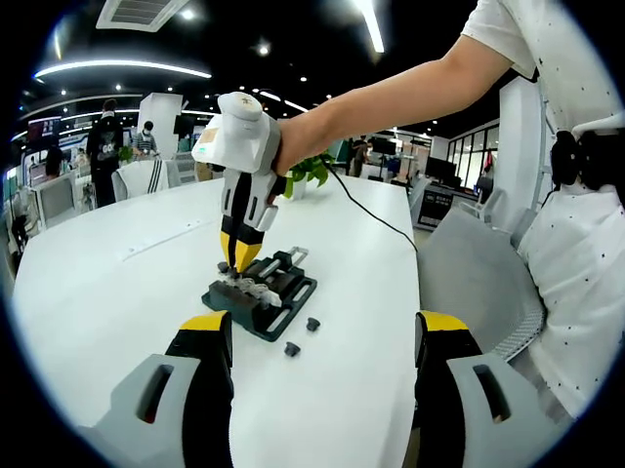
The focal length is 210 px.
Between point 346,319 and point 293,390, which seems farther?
point 346,319

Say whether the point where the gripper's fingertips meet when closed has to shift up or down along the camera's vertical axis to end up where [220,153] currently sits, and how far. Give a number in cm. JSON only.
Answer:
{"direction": "up", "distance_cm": 12.3}

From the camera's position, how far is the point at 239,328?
0.240 m

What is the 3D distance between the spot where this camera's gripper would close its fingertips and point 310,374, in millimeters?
133

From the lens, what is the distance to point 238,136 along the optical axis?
161 millimetres

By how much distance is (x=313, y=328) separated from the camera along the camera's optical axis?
255 millimetres

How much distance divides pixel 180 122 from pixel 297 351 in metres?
4.362

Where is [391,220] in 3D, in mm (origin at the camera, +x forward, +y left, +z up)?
(770, -278, 25)

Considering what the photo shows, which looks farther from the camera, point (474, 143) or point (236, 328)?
point (474, 143)

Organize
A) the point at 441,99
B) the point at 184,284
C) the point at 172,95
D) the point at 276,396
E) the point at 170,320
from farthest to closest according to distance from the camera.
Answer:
the point at 172,95
the point at 184,284
the point at 170,320
the point at 441,99
the point at 276,396

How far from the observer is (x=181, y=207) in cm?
66.8

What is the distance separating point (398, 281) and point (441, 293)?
0.097 m

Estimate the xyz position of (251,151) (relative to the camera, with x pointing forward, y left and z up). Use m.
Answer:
(0.177, 0.064, 0.071)

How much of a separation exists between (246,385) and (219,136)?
0.820 ft

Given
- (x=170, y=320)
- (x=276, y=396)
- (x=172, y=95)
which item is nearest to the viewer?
(x=276, y=396)

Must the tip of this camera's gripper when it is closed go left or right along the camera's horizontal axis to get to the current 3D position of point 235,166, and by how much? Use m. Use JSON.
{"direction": "left", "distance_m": 0.082}

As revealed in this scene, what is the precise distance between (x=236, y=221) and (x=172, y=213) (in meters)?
0.550

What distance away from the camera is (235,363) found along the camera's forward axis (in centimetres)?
18.7

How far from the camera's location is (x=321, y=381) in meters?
0.182

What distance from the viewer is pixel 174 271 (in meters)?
0.321

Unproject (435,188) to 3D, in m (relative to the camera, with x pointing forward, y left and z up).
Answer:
(2.713, -1.725, 0.575)

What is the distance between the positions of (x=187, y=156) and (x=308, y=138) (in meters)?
3.345

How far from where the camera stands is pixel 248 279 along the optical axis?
26.4 cm

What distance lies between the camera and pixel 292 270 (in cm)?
35.0

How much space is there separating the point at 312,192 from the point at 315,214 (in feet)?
1.272

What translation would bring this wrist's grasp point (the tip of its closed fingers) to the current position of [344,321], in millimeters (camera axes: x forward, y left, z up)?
(164, -33, -80)

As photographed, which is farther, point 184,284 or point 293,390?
point 184,284
